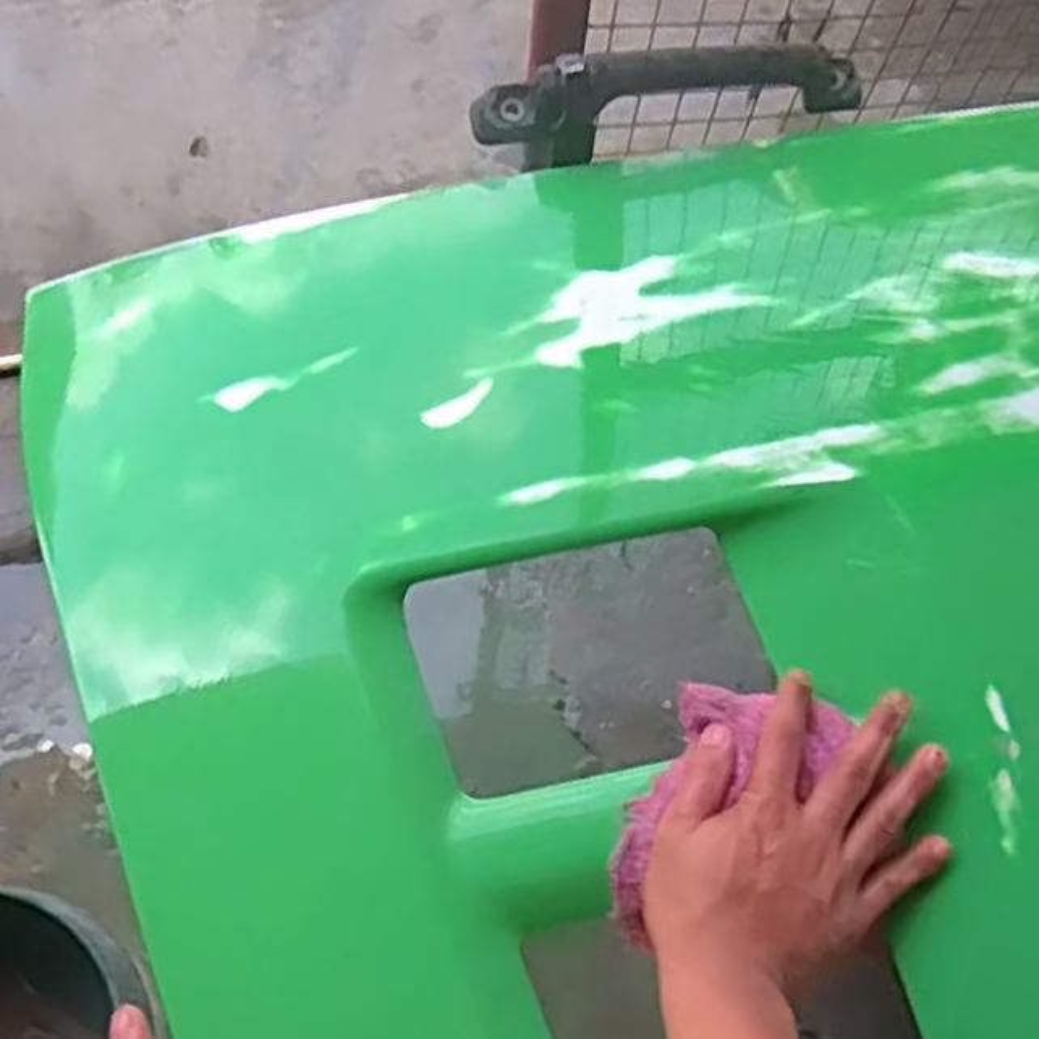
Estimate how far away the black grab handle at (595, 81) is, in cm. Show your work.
Edges: (472, 130), (844, 56)
Physical span ≈ 26.8 cm
Span in pixels = √((844 - 472)² + (130 - 56)²) = 379 px
Focal length ≈ 1090 px
Distance from the camera = focal length · physical span / span in pixels = 1090 · 26.8 / 379 = 77.1 cm
